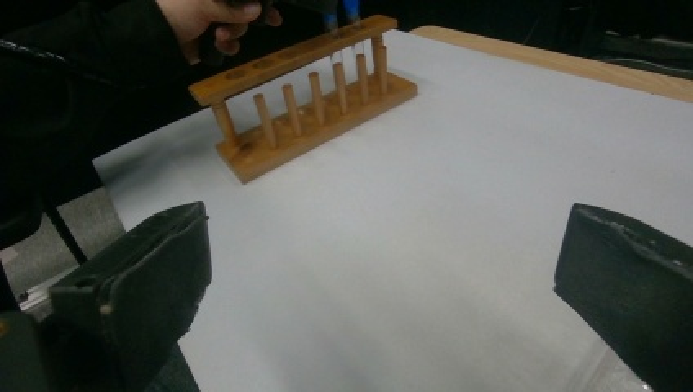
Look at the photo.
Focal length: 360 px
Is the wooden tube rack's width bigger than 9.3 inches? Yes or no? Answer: no
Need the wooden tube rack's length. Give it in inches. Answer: about 8.1 inches
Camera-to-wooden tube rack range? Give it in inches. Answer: about 14.5 inches
